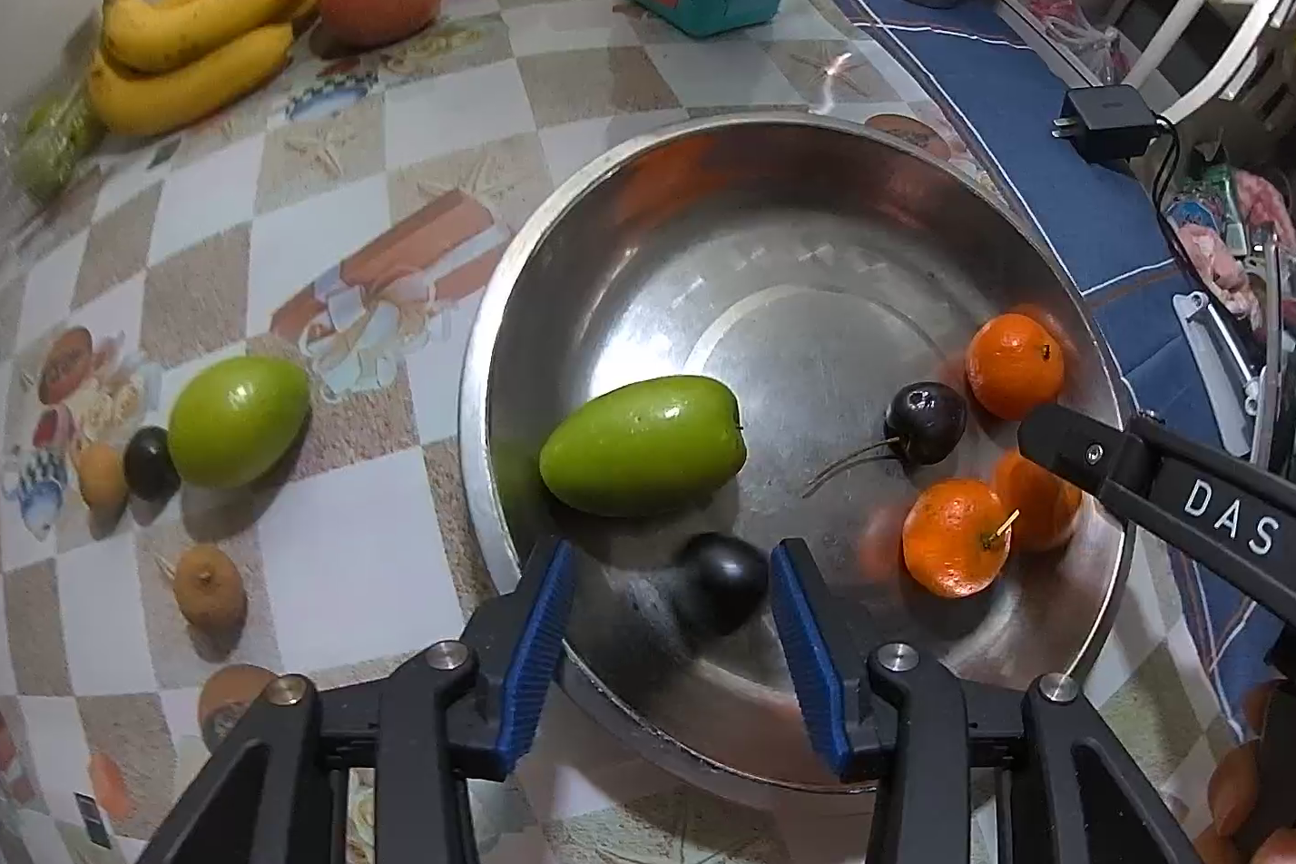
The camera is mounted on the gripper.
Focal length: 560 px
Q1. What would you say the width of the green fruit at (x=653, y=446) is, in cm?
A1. 3.5 cm

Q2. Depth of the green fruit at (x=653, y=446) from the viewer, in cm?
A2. 14.0 cm

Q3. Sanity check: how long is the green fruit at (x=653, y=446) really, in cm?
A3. 5.3 cm

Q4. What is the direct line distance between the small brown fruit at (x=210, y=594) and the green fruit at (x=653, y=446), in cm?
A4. 14.4 cm

